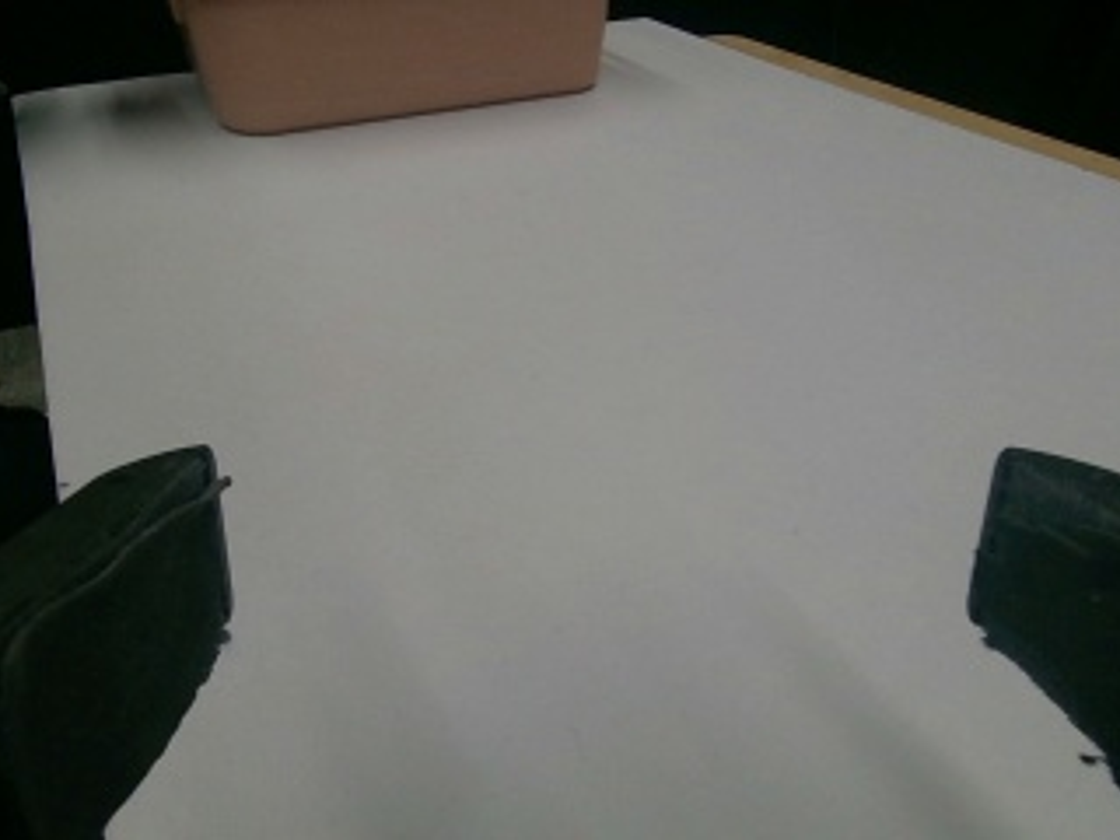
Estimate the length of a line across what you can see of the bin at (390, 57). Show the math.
True span ≈ 24.4 cm
Edge pixels: (197, 68), (596, 68)
Span in the image = 596 - 197 = 399 px
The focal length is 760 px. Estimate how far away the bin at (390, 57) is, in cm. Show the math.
Depth = focal length × true span / span in the image = 760 × 24.4 / 399 = 46.5 cm
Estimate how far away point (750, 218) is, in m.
0.368
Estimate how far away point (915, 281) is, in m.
0.322
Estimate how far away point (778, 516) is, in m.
0.213
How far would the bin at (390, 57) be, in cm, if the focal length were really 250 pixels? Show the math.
Depth = focal length × true span / span in the image = 250 × 24.4 / 399 = 15.3 cm
